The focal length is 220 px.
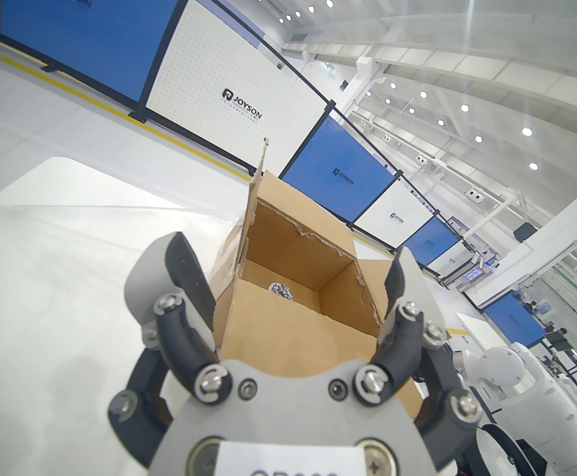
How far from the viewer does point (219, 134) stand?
2.169 m

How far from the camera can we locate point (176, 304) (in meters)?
0.095

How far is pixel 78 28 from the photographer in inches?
54.68

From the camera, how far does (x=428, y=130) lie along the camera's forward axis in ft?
27.777

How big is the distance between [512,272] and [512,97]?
5.560 metres

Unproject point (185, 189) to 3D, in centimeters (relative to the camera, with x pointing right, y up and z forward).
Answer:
(-82.7, 37.1, 161.4)

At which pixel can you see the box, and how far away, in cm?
(292,337), 24.0 cm

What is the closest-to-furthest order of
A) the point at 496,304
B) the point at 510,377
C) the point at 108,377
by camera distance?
the point at 108,377
the point at 510,377
the point at 496,304

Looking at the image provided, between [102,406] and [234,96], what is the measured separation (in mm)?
2350

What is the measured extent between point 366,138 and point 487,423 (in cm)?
282.2

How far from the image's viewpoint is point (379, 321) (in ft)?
1.421

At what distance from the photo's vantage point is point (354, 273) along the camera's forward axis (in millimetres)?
538

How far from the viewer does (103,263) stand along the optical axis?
32.3 centimetres

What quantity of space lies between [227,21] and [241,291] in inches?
91.45

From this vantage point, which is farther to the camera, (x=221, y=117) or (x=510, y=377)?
(x=221, y=117)

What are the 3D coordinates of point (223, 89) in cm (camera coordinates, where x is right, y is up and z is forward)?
(-64.8, 136.6, 191.7)

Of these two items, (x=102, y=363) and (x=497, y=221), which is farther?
(x=497, y=221)

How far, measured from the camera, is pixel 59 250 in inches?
11.56
